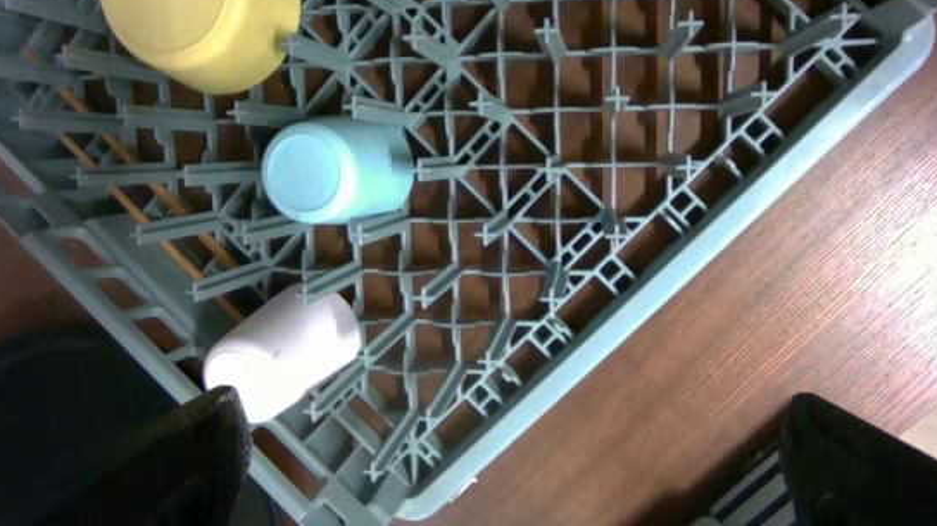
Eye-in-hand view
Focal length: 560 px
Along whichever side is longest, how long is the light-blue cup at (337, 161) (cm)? 9.6 cm
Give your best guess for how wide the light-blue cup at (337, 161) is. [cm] 6.1 cm
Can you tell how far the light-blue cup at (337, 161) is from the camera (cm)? 31.0 cm
